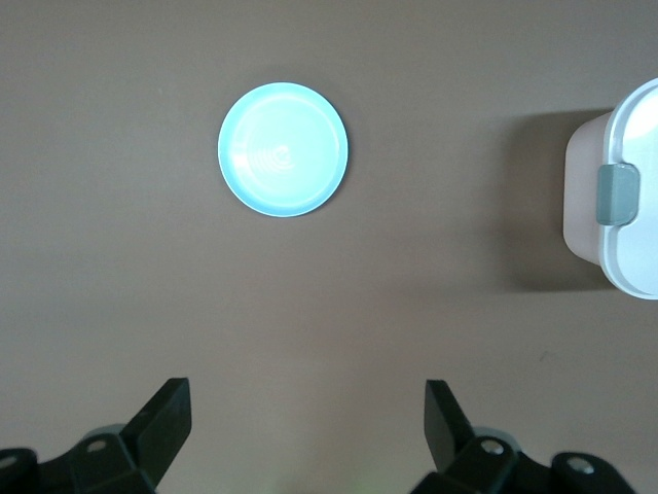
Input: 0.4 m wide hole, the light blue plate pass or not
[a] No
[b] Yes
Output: [b]
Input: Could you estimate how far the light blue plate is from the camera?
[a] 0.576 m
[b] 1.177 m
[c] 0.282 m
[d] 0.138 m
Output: [a]
